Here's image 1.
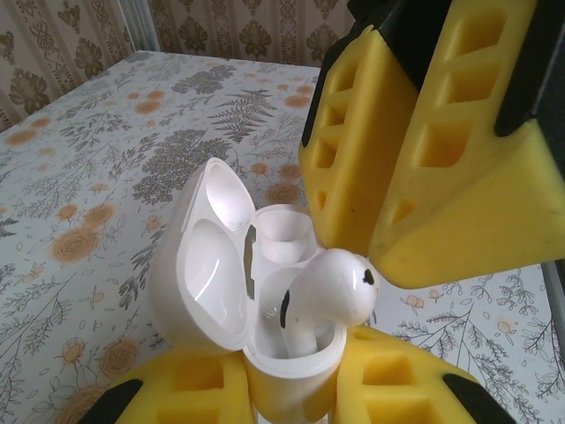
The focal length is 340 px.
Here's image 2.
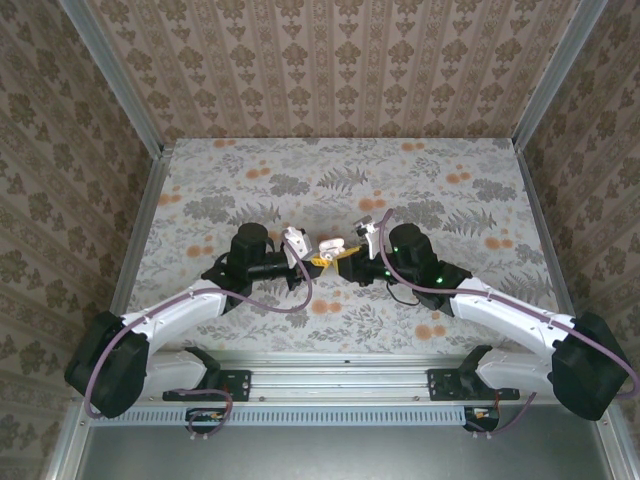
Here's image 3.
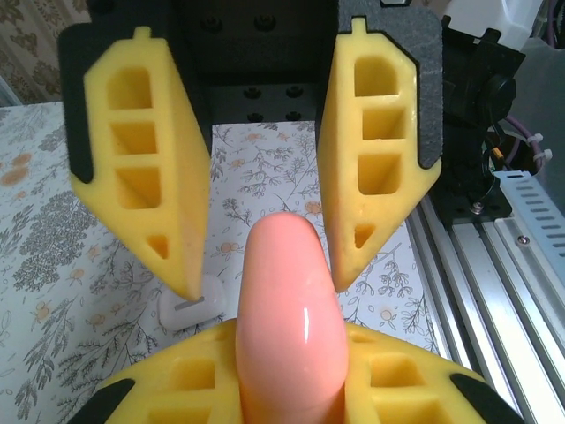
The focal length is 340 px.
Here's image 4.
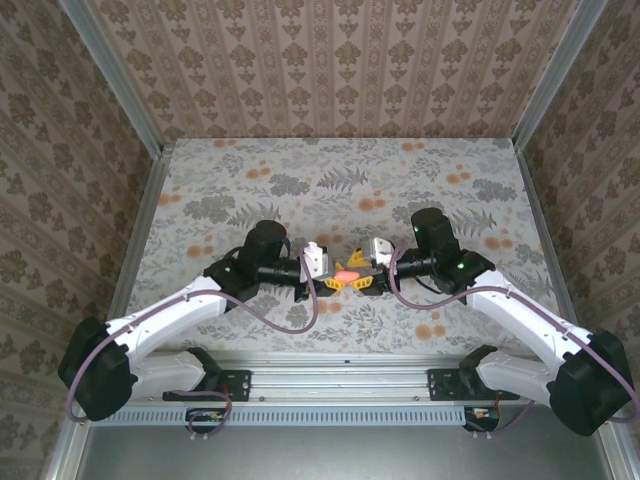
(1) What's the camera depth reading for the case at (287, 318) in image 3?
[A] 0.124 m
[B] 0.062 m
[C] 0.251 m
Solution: B
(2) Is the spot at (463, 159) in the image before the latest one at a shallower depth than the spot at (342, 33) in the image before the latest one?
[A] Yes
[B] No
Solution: B
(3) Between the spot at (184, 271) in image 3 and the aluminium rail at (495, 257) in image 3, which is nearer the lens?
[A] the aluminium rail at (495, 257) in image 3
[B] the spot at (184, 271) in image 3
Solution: B
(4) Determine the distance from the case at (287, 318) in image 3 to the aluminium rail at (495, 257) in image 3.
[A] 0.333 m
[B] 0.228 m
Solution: A
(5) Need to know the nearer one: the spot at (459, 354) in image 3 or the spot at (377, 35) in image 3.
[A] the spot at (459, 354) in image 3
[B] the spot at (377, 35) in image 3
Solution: B
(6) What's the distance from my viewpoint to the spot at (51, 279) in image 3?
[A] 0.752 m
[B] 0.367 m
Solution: B
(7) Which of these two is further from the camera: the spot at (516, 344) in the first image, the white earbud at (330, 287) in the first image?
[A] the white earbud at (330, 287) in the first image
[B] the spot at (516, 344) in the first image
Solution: B
